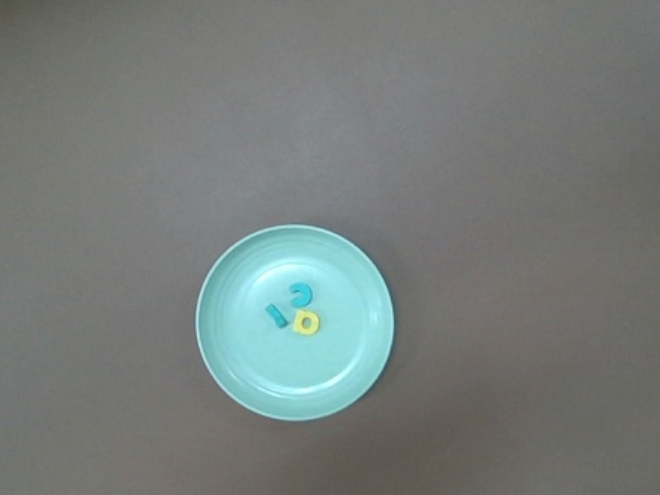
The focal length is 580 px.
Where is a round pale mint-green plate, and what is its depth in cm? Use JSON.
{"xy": [281, 372], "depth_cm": 60.4}
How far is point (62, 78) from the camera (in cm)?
57.0
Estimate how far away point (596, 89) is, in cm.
58.2
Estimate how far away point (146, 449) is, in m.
0.62
